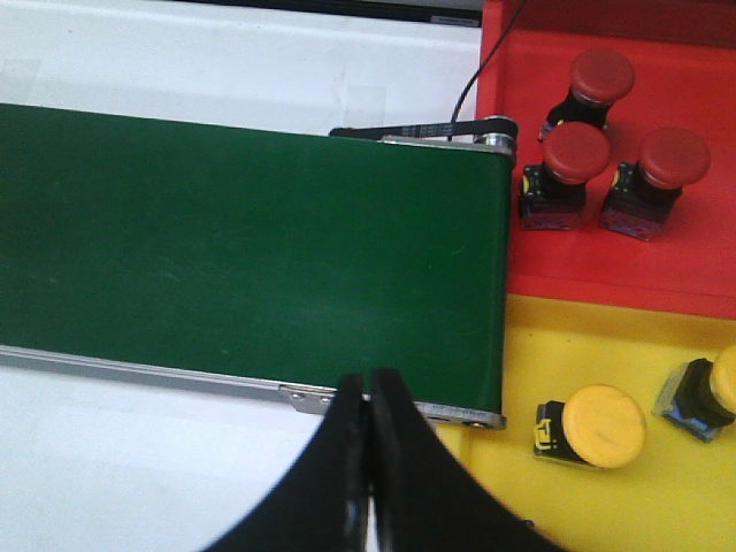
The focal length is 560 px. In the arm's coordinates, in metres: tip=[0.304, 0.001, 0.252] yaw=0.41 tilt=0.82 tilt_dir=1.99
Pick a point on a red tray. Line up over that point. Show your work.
Red tray: at (681, 270)
Spot straight below the gripper: (384, 501)
Error right in the picture ~ 0.198 m
Error up in the picture ~ 0.134 m
Picture right, in the arm's axes = (cos(yaw), sin(yaw)) = (cos(0.41), sin(0.41)) = (0.917, 0.399)
Picture up, in the arm's axes = (-sin(yaw), cos(yaw)) = (-0.399, 0.917)
Move = error right * picture right + error up * picture up = 0.198 * (0.917, 0.399) + 0.134 * (-0.399, 0.917) = (0.128, 0.202) m
New position = tip + move = (0.304, 0.001) + (0.128, 0.202) = (0.432, 0.203) m
Distance to move = sqrt(0.128**2 + 0.202**2) = 0.239 m
Lined up before the move (within 0.02 m)? 0.239 >= 0.02, so no
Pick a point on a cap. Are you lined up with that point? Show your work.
Cap: at (604, 426)
Spot straight below the gripper: (384, 501)
Error right in the picture ~ 0.103 m
Error up in the picture ~ 0.025 m
Picture right, in the arm's axes = (cos(yaw), sin(yaw)) = (cos(0.41), sin(0.41)) = (0.917, 0.399)
Picture up, in the arm's axes = (-sin(yaw), cos(yaw)) = (-0.399, 0.917)
Move = error right * picture right + error up * picture up = 0.103 * (0.917, 0.399) + 0.025 * (-0.399, 0.917) = (0.084, 0.064) m
New position = tip + move = (0.304, 0.001) + (0.084, 0.064) = (0.388, 0.065) m
Distance to move = sqrt(0.084**2 + 0.064**2) = 0.106 m
Lined up (within 0.02 m)? 0.106 >= 0.02, so no
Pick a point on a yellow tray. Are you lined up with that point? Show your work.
Yellow tray: at (668, 503)
Spot straight below the gripper: (384, 501)
Error right in the picture ~ 0.158 m
Error up in the picture ~ -0.004 m
Picture right, in the arm's axes = (cos(yaw), sin(yaw)) = (cos(0.41), sin(0.41)) = (0.917, 0.399)
Picture up, in the arm's axes = (-sin(yaw), cos(yaw)) = (-0.399, 0.917)
Move = error right * picture right + error up * picture up = 0.158 * (0.917, 0.399) + (-0.004) * (-0.399, 0.917) = (0.146, 0.059) m
New position = tip + move = (0.304, 0.001) + (0.146, 0.059) = (0.450, 0.060) m
Distance to move = sqrt(0.146**2 + 0.059**2) = 0.157 m
Lined up (within 0.02 m)? 0.157 >= 0.02, so no
